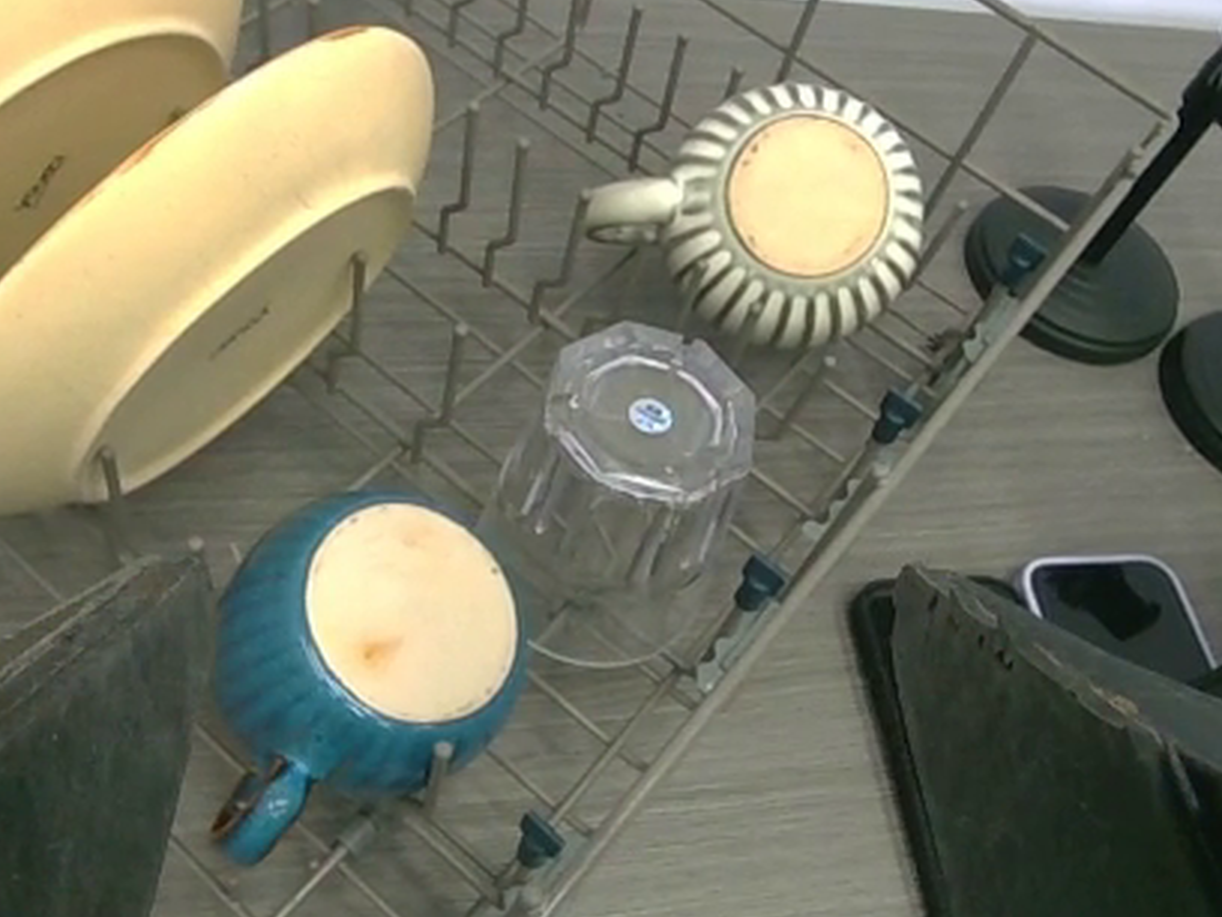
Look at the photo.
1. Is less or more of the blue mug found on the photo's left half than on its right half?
more
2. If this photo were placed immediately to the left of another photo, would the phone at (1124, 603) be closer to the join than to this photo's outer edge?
yes
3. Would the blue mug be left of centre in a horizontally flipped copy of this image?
no
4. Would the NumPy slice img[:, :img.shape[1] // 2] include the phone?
no
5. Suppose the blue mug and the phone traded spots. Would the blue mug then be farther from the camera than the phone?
yes
